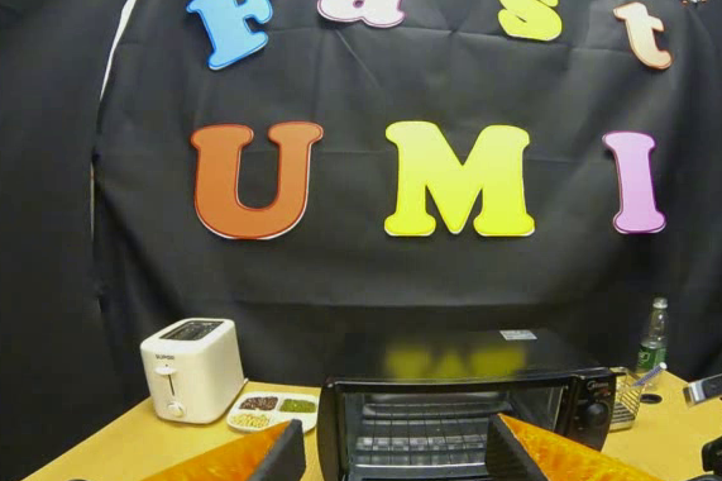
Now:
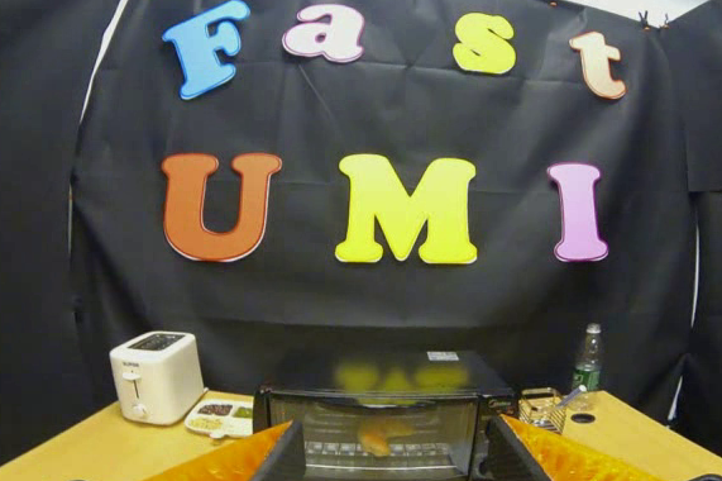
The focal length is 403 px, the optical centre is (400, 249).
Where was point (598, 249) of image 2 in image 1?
[656, 221]
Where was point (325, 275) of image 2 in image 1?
[374, 251]
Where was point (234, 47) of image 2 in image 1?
[265, 15]
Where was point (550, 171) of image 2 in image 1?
[605, 139]
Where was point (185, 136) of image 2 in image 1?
[215, 107]
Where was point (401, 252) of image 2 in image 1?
[455, 224]
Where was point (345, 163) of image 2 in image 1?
[392, 131]
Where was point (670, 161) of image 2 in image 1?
[719, 133]
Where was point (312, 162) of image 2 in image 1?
[356, 130]
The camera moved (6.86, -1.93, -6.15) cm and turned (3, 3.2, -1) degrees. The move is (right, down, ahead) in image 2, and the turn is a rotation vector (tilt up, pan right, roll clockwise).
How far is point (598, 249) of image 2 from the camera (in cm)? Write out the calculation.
Same point in image 1: (656, 221)
Lens distortion: too large to triangulate
Depth ≈ 94.8 cm
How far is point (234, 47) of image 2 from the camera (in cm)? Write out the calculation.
Same point in image 1: (265, 15)
Lens distortion: too large to triangulate
Depth ≈ 88.5 cm
